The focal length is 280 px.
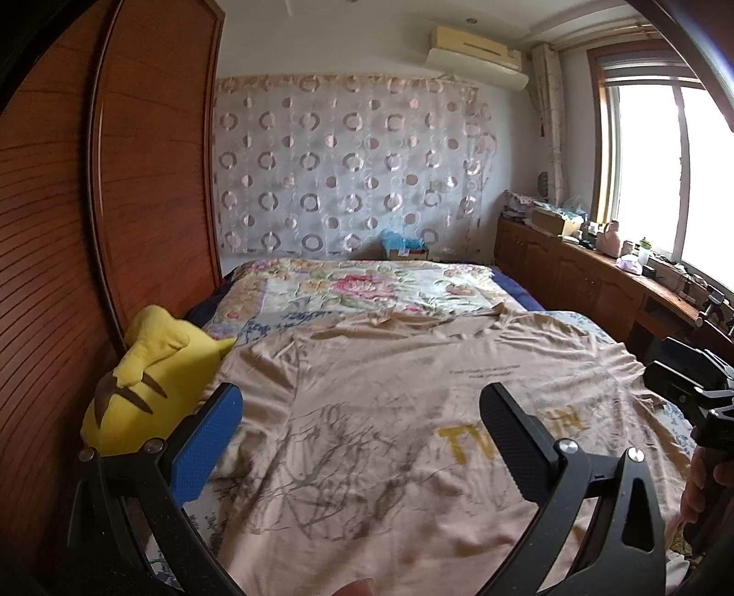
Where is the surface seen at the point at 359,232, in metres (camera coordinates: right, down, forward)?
(0.002, -0.560, 2.044)

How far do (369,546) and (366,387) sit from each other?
0.171m

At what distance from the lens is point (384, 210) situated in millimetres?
1988

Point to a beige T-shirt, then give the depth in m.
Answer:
(390, 412), 0.263 m

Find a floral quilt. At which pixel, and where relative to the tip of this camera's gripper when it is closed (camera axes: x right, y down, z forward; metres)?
(367, 288), offset (0.033, -0.121, 1.084)

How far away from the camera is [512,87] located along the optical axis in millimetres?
1507

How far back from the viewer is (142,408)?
0.333 meters

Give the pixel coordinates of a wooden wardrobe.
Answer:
(69, 229)

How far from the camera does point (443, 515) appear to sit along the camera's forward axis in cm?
16.2

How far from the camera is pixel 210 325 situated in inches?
30.07

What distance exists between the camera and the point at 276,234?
1981 millimetres

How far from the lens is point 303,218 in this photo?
6.403 ft

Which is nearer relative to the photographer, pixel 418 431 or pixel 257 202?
pixel 418 431

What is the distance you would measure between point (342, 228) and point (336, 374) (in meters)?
1.831

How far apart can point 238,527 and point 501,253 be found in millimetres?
2399

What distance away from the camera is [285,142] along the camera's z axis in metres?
1.688

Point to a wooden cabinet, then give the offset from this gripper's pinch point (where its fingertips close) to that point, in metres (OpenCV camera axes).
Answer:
(573, 271), offset (1.272, -0.259, 1.201)

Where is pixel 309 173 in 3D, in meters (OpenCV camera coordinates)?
(-0.348, -0.950, 1.810)

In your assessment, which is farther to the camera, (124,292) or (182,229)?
(182,229)

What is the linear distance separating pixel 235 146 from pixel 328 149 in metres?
0.677

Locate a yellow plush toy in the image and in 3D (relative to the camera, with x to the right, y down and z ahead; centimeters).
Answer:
[152, 380], at (-36.5, 12.7, 39.1)
